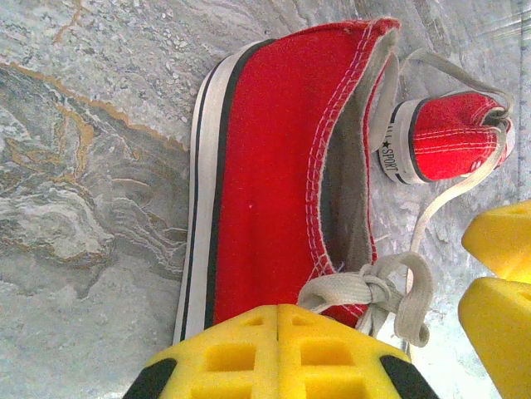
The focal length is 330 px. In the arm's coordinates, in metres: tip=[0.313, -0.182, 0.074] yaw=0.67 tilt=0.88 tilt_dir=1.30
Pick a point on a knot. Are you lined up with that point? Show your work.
Knot: pixel (365, 291)
Going straight down, the gripper lands at: (207, 298)
Gap right in the picture ≈ 0.021 m
Gap up in the picture ≈ 0.007 m
Picture right, in the arm's axes = (cos(yaw), sin(yaw)) = (cos(0.67), sin(0.67)) = (0.784, 0.621)
Picture up, in the arm's axes = (-sin(yaw), cos(yaw)) = (-0.621, 0.784)
Move = gap right * picture right + gap up * picture up = 0.021 * (0.784, 0.621) + 0.007 * (-0.621, 0.784) = (0.012, 0.019) m
New position = tip + move = (0.313, -0.182) + (0.012, 0.019) = (0.325, -0.163) m
Distance to move = sqrt(0.012^2 + 0.019^2) = 0.022 m
Lined up (within 0.02 m)? 0.022 >= 0.02, so no
